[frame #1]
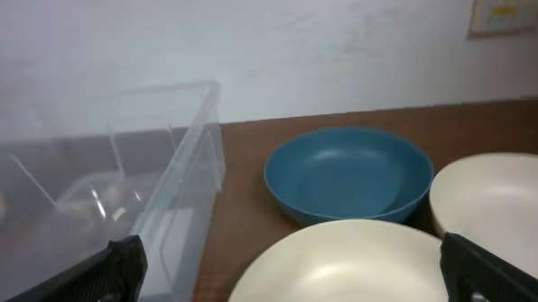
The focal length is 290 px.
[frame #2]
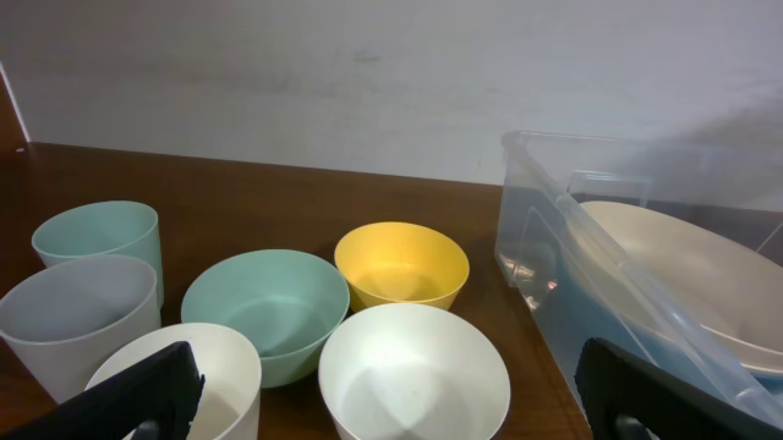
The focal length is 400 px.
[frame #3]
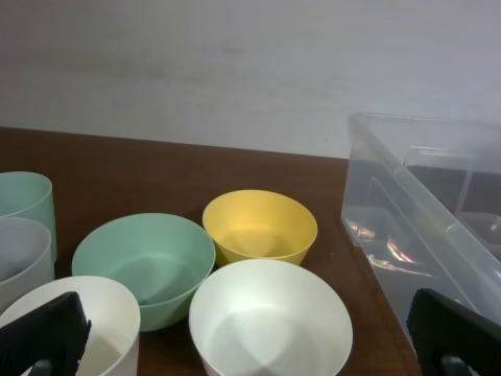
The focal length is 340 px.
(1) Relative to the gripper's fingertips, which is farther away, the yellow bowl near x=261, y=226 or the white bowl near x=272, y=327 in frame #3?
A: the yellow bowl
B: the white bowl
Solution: A
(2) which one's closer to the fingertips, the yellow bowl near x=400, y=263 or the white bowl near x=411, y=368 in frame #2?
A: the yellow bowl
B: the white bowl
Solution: B
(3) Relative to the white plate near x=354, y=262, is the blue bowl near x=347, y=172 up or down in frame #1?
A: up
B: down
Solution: A
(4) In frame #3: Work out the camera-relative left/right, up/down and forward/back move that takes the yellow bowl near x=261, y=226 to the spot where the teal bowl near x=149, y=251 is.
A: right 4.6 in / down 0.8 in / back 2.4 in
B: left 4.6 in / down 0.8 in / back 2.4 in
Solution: B
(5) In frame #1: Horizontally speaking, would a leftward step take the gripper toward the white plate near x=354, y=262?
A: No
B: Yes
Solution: A
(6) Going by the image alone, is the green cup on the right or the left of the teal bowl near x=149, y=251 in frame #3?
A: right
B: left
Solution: B
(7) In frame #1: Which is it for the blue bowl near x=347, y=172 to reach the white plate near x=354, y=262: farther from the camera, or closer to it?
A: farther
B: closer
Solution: B
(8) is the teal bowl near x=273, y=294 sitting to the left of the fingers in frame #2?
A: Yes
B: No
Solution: A
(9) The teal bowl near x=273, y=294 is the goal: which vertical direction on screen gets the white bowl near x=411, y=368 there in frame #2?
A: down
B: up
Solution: B
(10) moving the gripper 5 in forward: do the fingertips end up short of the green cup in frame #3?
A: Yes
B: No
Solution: A
